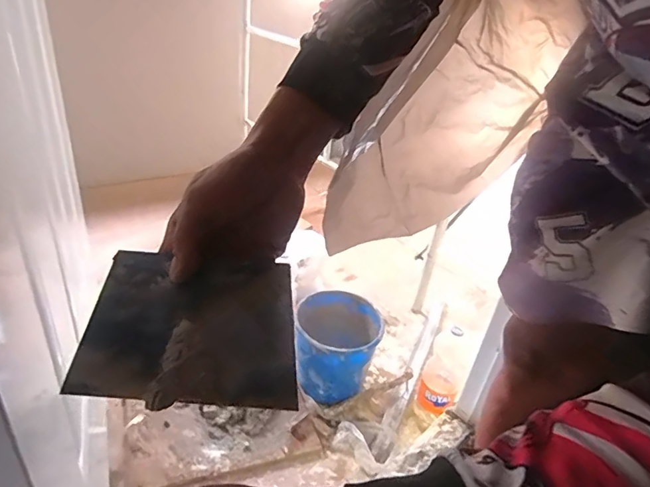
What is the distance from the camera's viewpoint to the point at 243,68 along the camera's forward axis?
88.28 inches

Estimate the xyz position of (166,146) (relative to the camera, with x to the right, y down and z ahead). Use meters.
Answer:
(-0.832, -0.508, 2.378)

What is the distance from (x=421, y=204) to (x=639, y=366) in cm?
32.0

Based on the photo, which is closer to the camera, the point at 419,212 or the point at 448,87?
the point at 448,87

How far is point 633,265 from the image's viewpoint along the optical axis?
0.427 metres

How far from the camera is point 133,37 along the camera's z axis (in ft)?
6.699

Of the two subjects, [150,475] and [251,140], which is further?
[150,475]

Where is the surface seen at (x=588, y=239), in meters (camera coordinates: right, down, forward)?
(0.251, -0.004, 0.444)

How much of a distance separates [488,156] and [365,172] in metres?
0.155

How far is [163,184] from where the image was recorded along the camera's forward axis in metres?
2.398

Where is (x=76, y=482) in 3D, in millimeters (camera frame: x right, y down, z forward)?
(-575, 552, 1039)

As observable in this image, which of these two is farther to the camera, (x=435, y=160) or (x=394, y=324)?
(x=394, y=324)

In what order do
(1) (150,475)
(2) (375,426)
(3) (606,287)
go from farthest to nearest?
(2) (375,426)
(1) (150,475)
(3) (606,287)

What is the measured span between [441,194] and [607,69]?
238mm

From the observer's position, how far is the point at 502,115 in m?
0.536

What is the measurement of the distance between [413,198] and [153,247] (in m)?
1.732

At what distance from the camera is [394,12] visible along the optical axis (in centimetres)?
36.0

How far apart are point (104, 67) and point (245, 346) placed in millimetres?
2113

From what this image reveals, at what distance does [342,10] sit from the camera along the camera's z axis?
1.162 ft

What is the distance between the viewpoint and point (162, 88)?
225.9cm

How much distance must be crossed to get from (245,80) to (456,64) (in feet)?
6.327

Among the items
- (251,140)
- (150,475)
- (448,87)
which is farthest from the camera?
(150,475)

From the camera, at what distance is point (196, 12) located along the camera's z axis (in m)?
2.264
